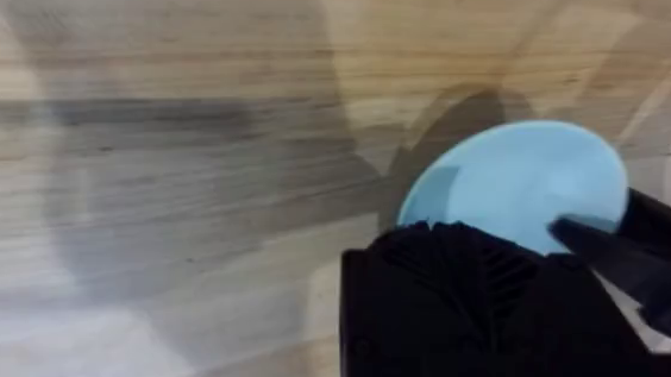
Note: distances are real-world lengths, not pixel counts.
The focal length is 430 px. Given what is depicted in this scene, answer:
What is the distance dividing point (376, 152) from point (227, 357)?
12.6cm

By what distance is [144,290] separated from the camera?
0.176 meters

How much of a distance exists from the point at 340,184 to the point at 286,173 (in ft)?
0.096

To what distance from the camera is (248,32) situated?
14.7 cm

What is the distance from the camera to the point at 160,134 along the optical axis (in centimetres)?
14.9

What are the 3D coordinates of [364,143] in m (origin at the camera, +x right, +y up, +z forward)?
(0.013, 0.020, 0.194)

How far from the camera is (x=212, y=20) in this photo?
139 millimetres

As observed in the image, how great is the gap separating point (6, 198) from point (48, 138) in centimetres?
2.4

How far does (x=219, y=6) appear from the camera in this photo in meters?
0.138

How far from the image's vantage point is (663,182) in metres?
0.363

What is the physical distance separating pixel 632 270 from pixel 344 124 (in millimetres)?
162

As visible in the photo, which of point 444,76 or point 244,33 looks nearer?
point 244,33

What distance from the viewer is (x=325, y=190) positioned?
0.195m

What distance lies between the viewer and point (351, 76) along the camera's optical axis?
174 mm

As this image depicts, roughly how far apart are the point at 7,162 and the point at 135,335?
0.090m

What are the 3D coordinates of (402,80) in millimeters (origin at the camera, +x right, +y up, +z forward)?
(29, 46, 187)

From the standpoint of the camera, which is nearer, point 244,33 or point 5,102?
point 5,102

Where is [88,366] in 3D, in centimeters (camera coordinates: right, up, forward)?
(-10.5, -7.6, 18.0)

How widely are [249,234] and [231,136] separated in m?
0.047

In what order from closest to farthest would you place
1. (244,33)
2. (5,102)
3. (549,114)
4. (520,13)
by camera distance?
(5,102)
(244,33)
(520,13)
(549,114)

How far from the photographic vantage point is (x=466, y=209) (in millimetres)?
195

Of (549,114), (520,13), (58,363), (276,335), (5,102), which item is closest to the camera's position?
(5,102)

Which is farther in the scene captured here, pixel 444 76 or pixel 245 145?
pixel 444 76
